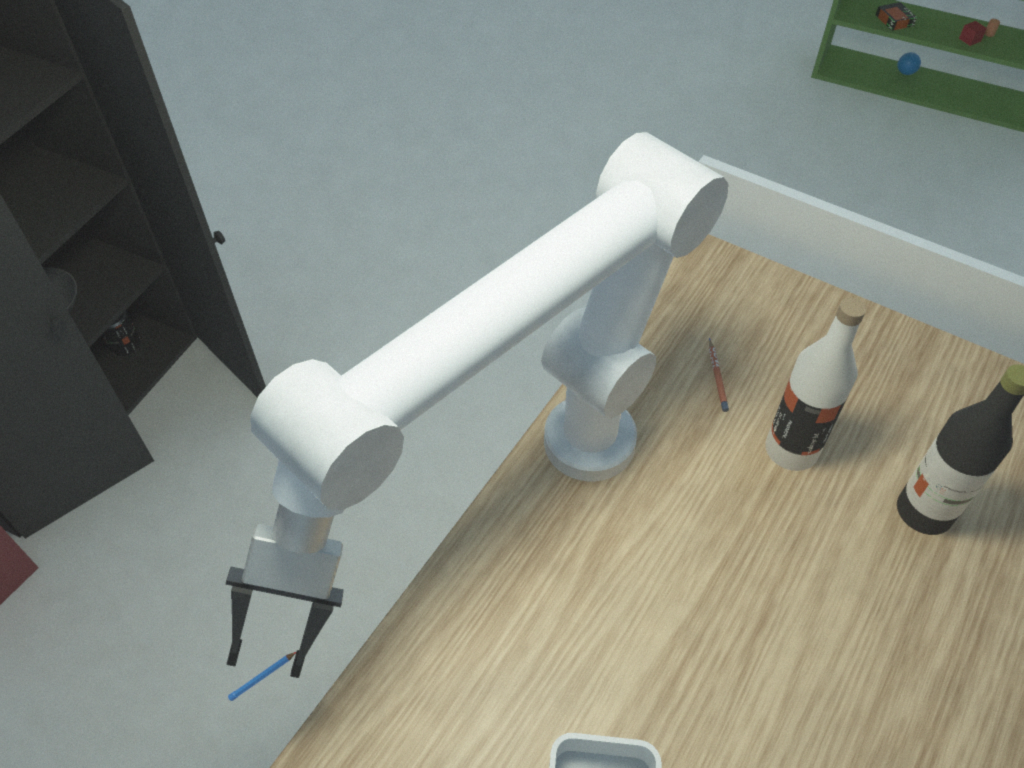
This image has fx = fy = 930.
Of the two, the pencil at (260,676) and the bottle at (816,392), the farther is the bottle.
The pen at (718,377) has a depth from the camera of 1.4m.
Looking through the camera, the spot at (967,182) is about 2.6m away.
The z-distance from the camera to the spot at (617,429) is 1.3m.
